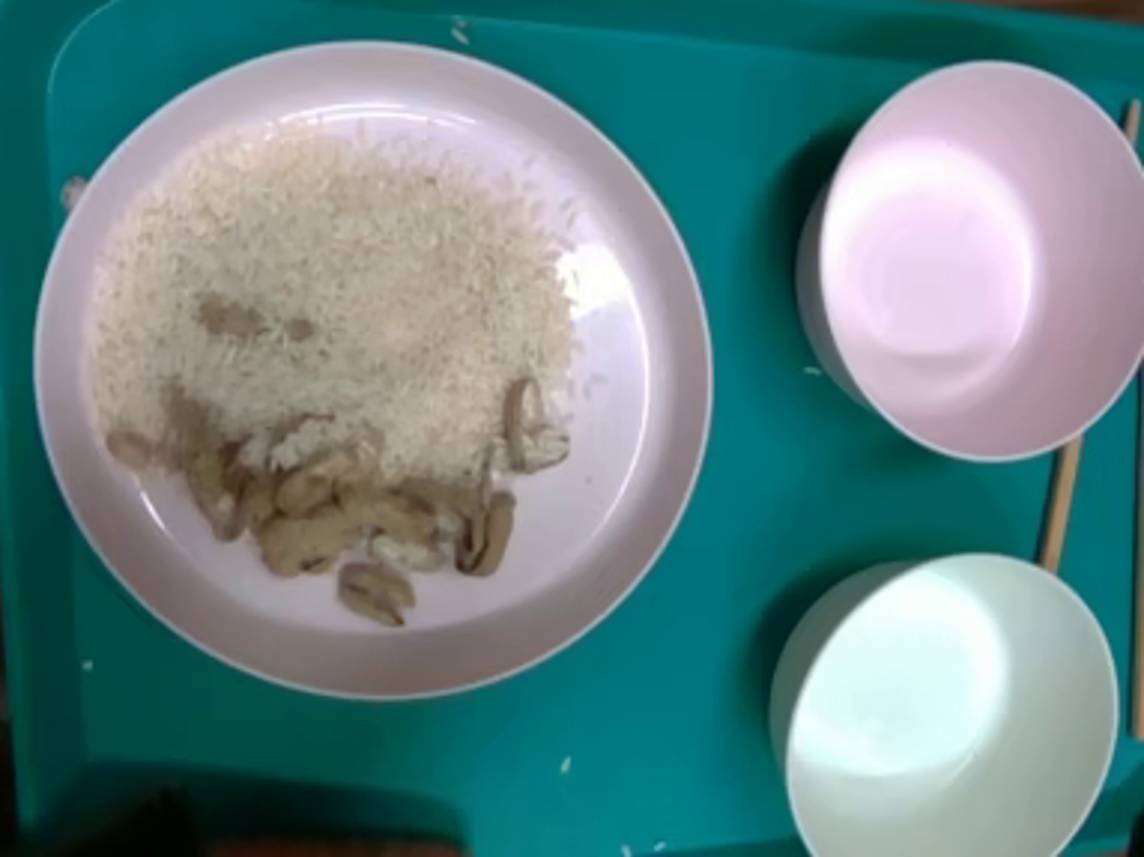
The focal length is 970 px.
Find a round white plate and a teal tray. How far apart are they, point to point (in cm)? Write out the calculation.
Round white plate: at (383, 88), depth ≈ 27.3 cm
Teal tray: at (595, 759), depth ≈ 32.3 cm
Difference in the image plane ≈ 21.1 cm
Depth difference = 32.3 − 27.3 = 5.0 cm
Total distance = √(difference in the image plane² + depth difference²) = √(21.1² + 5.0²) = 21.7 cm
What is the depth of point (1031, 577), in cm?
31.8
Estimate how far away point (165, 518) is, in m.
0.27
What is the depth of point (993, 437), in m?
0.31
